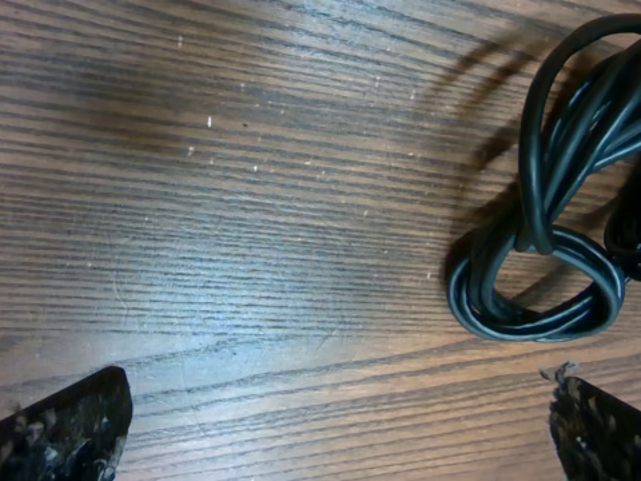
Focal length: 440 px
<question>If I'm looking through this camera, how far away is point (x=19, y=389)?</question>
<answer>Looks like 162 millimeters.</answer>
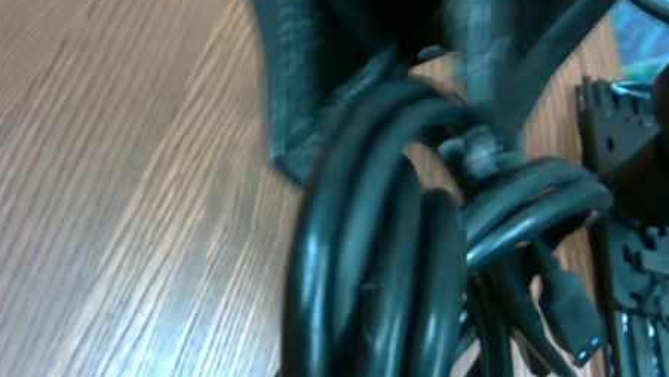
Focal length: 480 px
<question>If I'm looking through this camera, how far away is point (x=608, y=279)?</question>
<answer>Looks like 349 millimeters.</answer>
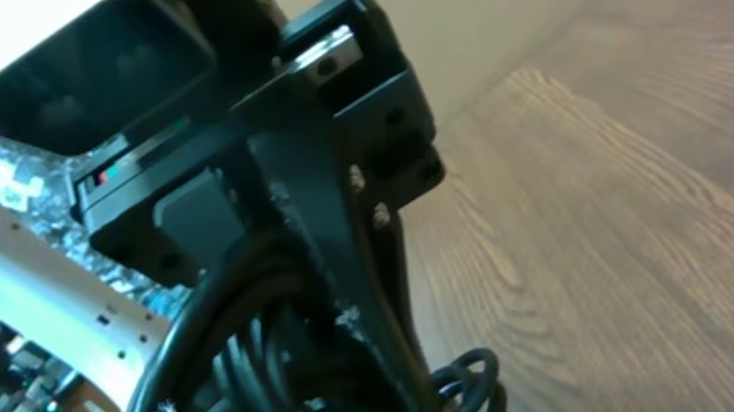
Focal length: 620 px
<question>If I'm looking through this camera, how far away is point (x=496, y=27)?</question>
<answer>Looks like 904 millimeters.</answer>
